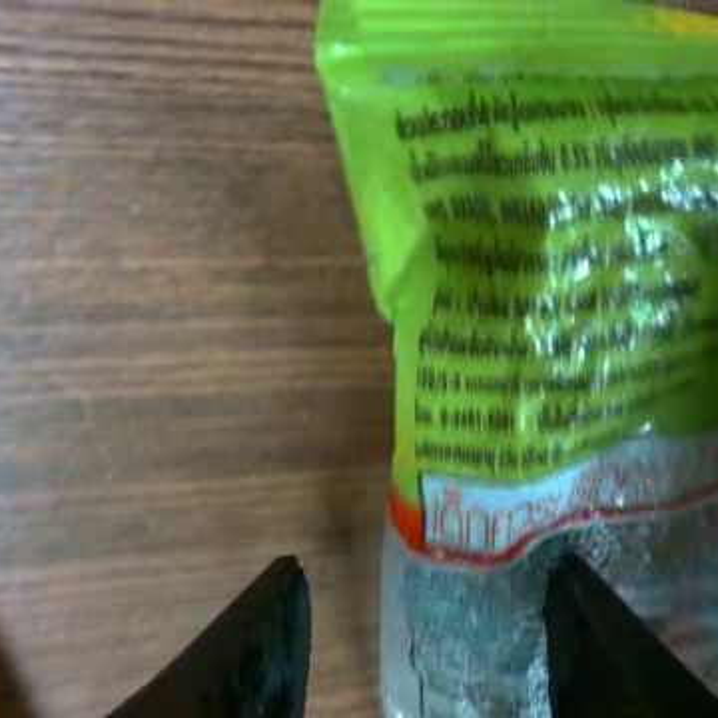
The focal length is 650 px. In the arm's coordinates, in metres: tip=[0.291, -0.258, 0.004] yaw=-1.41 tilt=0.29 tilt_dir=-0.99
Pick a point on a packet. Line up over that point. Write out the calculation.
Packet: at (633, 166)
Going straight down, the gripper lands at: (425, 590)
Error right in the picture ≈ 0.020 m
Error up in the picture ≈ 0.060 m
Picture right, in the arm's axes = (cos(yaw), sin(yaw)) = (cos(-1.41), sin(-1.41)) = (0.160, -0.987)
Picture up, in the arm's axes = (-sin(yaw), cos(yaw)) = (0.987, 0.160)
Move = error right × picture right + error up × picture up = 0.020 × (0.160, -0.987) + 0.060 × (0.987, 0.160) = (0.062, -0.010) m
Goal = tip + move = (0.291, -0.258) + (0.062, -0.010) = (0.353, -0.268) m
Length of the move = √(0.062² + (-0.010)²) = 0.063 m
Lined up before the move (within 0.02 m)? 0.063 ≥ 0.02, so no
